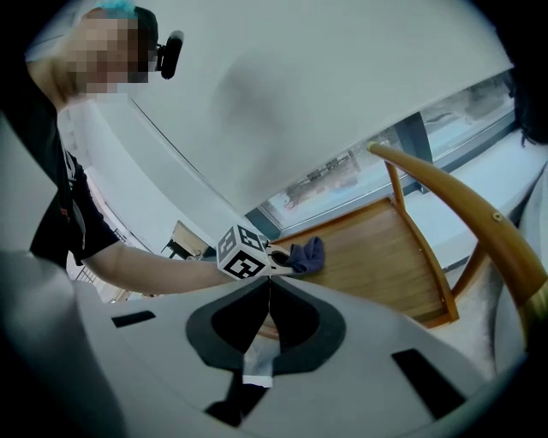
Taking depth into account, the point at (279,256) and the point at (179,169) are 69.6cm apart.
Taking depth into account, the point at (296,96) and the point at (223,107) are 28.0cm apart.
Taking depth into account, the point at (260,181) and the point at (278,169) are 10.5cm apart.
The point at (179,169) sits 59.6cm from the camera.
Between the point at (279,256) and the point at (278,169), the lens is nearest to the point at (279,256).
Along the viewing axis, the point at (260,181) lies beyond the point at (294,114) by 20.7cm.
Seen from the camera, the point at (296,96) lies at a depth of 32.2cm.
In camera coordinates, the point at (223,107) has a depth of 39.9cm.
